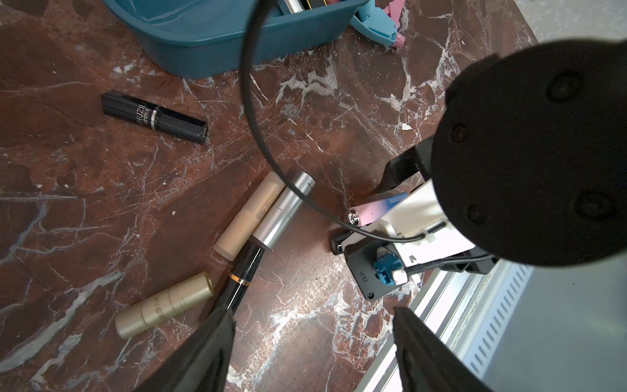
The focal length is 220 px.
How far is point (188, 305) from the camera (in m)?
0.174
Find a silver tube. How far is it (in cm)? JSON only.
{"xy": [283, 210], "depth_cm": 20.4}
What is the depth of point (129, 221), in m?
0.182
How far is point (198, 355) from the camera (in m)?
0.070
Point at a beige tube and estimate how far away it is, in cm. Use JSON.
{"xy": [251, 217], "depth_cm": 19.7}
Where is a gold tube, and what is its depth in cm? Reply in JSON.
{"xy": [162, 305], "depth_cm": 16.7}
